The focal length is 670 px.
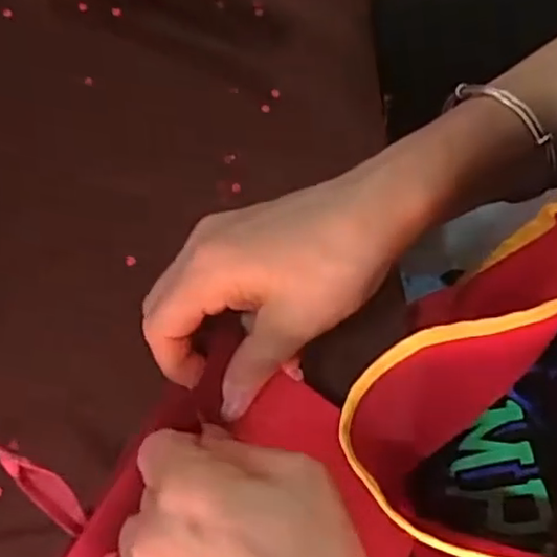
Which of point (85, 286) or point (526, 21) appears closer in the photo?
point (85, 286)

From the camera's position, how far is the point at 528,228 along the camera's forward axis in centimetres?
24.1

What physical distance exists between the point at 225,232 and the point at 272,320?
0.04 meters

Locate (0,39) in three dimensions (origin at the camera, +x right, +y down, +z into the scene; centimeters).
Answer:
(-16.8, -14.5, 39.6)

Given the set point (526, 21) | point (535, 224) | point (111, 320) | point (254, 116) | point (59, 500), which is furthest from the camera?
point (526, 21)

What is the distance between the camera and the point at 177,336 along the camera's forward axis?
0.26 m

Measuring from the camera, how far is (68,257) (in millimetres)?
356

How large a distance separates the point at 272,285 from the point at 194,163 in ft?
0.50

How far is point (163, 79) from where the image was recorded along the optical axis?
15.74 inches

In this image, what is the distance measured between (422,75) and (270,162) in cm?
32.7

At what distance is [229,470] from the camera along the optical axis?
0.721 ft

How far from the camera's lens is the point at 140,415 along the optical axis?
32.7 centimetres

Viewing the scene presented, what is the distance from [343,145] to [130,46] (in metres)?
0.14

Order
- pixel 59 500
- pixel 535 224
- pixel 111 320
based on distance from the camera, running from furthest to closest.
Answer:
pixel 111 320
pixel 59 500
pixel 535 224

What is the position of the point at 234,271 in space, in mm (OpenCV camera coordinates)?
(-17, -3, 249)

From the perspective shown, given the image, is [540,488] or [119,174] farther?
[119,174]

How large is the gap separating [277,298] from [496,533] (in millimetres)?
117

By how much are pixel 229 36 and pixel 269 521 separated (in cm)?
30.2

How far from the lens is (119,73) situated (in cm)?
39.5

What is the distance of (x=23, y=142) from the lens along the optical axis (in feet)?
1.23

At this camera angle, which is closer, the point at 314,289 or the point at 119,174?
the point at 314,289

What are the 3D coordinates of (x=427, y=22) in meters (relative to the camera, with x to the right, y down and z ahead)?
(0.135, -0.232, 0.605)

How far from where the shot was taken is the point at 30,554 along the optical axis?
0.30 meters
